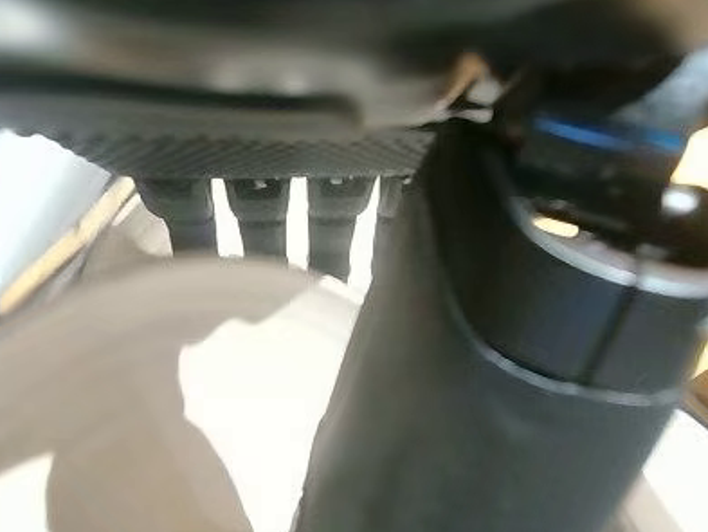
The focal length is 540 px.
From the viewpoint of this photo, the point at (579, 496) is 2.2 inches away.
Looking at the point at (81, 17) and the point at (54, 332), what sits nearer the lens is the point at (81, 17).
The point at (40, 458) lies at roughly 4.0 inches from the camera.
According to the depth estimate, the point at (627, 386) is 2.0 inches from the camera.
